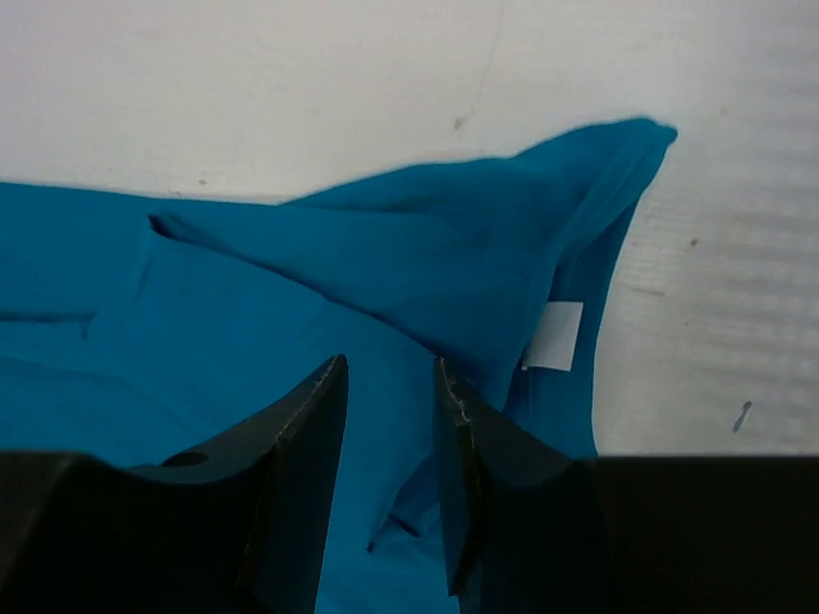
* **the small white label at (554, 337) left or right of hand:** right
* **the small white label at (554, 337) approach depth from the jaw tips:** 1.3 inches
